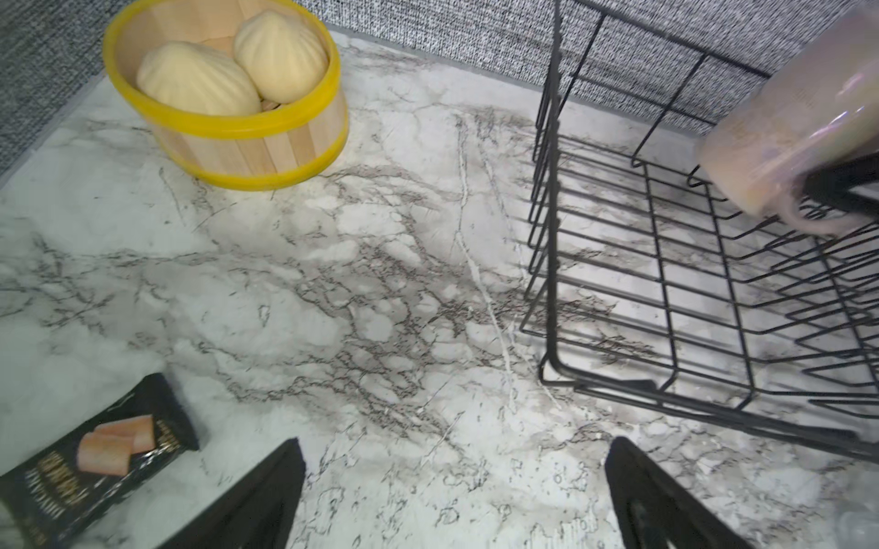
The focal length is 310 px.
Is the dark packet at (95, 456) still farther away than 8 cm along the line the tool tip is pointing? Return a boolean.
false
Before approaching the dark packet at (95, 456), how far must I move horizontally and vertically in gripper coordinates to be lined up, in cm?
left: 18.4 cm, down: 6.1 cm
